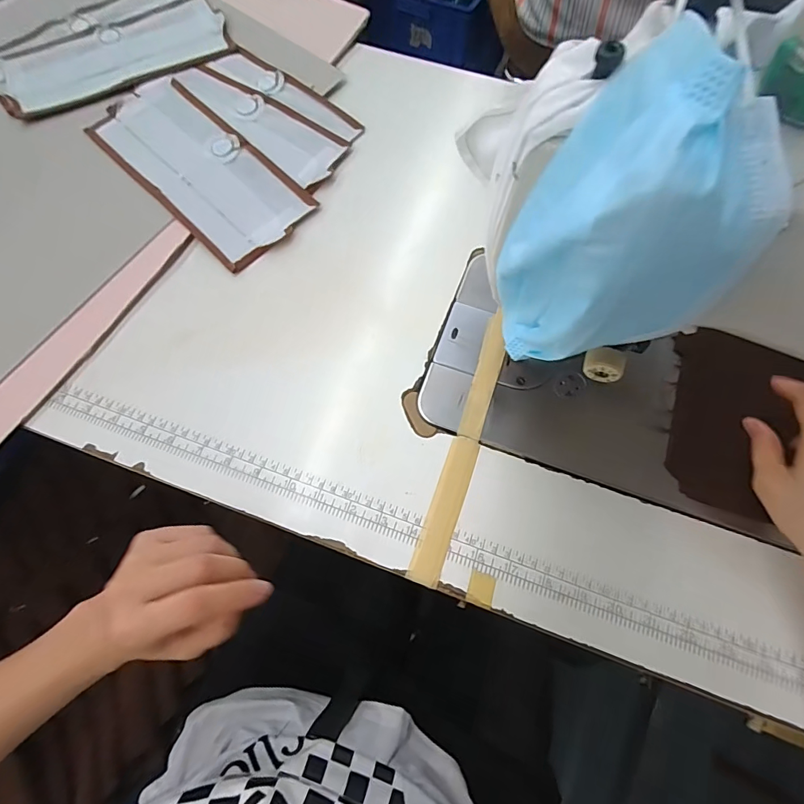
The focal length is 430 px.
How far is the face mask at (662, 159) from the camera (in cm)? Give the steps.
Opposite edges: (754, 76), (509, 357)
Real size ≈ 16.0 cm
Size in pixels = sqrt((754 - 509)^2 + (357 - 76)^2) = 373 px
Depth = focal length * real size / size in pixels = 430 * 16.0 / 373 = 18.4 cm
